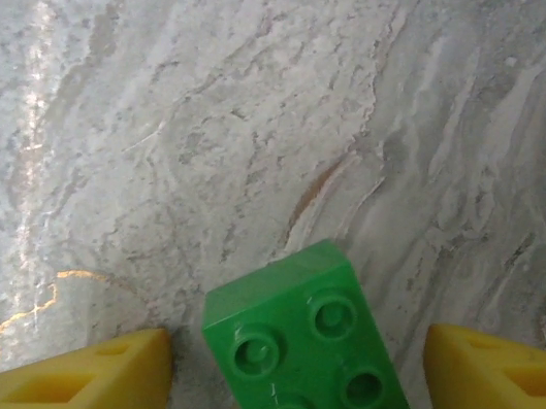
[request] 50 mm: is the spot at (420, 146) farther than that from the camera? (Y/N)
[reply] Y
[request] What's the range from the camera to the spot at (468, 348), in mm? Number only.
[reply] 75
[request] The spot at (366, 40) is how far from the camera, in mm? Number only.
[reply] 91
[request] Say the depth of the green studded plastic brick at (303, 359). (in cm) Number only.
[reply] 7.8
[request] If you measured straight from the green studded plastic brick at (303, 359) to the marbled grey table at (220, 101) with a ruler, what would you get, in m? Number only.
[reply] 0.057
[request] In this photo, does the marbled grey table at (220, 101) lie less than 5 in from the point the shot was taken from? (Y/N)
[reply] Y
